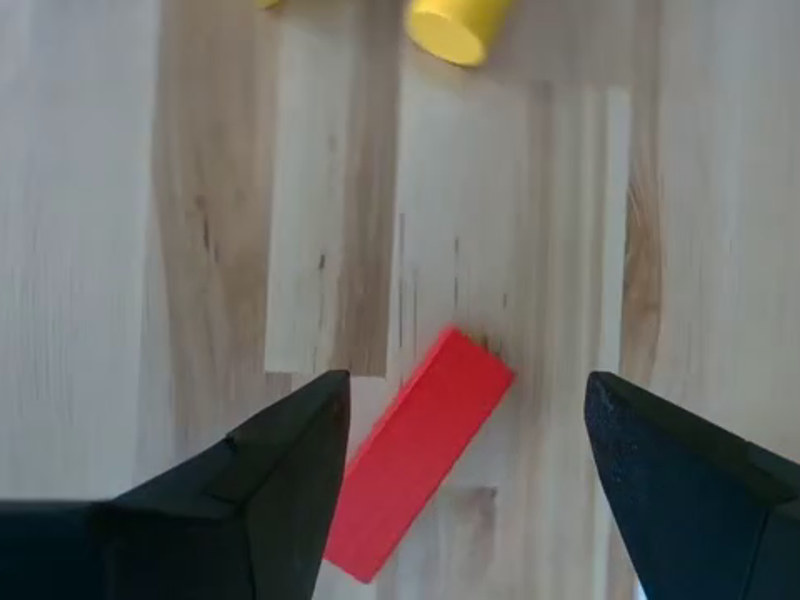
<question>Relative to the yellow cylinder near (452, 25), is the long red block near (452, 392) up or down in the image?</question>
<answer>down</answer>
<question>Is the long red block near (452, 392) too wide to fit between the fingers when they open to 0.63 inches? True or false?</question>
<answer>true</answer>
